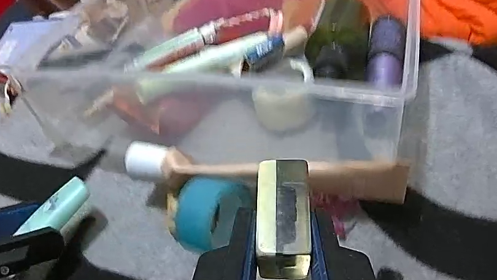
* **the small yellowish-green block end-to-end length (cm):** 4
